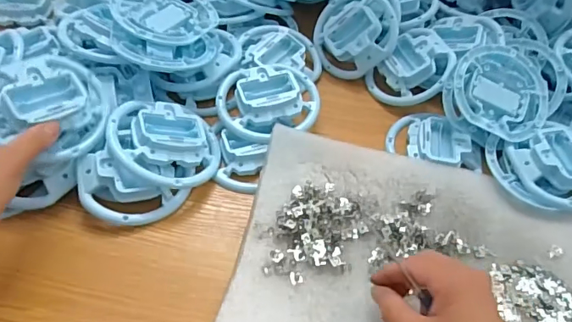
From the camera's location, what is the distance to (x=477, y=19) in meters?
0.527

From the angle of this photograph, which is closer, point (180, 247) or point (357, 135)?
point (180, 247)

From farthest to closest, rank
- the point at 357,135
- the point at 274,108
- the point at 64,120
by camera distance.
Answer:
1. the point at 357,135
2. the point at 274,108
3. the point at 64,120

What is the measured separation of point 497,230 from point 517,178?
0.060 m

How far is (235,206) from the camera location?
0.446 meters

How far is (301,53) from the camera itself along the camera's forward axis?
529 mm

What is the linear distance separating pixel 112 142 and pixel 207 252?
4.85 inches

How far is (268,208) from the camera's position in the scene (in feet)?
1.402

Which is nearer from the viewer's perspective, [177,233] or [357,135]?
[177,233]

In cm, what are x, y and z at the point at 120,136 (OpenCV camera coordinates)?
(-14.5, -2.2, 42.6)

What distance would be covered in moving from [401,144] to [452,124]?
5.8 cm

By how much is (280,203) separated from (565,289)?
25.1 centimetres

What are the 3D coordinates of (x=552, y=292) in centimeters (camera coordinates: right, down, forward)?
(21.8, 10.8, 37.8)

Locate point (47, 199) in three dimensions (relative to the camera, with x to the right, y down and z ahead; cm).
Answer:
(-20.4, 3.2, 42.2)

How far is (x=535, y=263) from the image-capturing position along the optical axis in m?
0.401

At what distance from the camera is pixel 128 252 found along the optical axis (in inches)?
16.15

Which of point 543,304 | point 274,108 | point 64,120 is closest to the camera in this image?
point 543,304

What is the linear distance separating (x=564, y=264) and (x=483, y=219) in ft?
0.251

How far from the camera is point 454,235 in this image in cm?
41.5

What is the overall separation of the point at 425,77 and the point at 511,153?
0.400 feet

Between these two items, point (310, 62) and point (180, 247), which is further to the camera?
point (310, 62)

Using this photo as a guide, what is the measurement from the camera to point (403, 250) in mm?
405

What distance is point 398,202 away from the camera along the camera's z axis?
1.426ft
